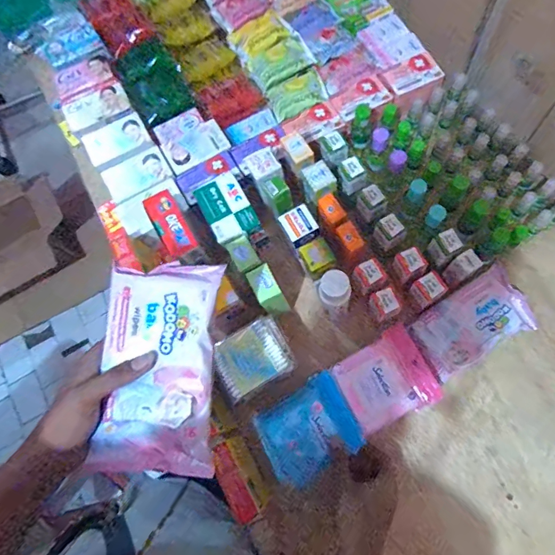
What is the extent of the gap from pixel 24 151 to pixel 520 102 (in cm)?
182.6

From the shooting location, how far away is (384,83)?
0.633 metres

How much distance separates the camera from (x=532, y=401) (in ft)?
1.700

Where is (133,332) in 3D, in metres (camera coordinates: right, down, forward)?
(-0.124, 0.048, 0.379)

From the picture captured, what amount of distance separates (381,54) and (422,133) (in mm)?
176

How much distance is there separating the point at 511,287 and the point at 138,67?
0.685 metres

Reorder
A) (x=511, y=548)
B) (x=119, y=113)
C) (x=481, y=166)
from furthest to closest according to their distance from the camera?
(x=119, y=113), (x=481, y=166), (x=511, y=548)

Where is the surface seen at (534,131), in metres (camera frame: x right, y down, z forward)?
(0.421, -0.239, 0.611)

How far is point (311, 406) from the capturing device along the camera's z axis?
51.4 cm

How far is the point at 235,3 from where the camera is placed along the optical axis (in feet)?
2.362

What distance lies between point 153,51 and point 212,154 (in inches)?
9.10

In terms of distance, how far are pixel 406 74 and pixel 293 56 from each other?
195mm

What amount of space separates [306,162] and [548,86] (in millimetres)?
395

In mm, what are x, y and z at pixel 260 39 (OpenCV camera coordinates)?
(-25, -414, 702)

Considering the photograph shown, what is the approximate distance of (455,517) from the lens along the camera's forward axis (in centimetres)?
49.7

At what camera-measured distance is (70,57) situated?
2.300 feet

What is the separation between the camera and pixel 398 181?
591 mm

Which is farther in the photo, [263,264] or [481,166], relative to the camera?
[481,166]

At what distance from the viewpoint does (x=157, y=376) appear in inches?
14.77

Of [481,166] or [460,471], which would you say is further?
[481,166]

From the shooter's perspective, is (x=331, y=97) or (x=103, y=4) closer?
(x=331, y=97)

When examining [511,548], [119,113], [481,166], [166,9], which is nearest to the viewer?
[511,548]

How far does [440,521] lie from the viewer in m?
0.499
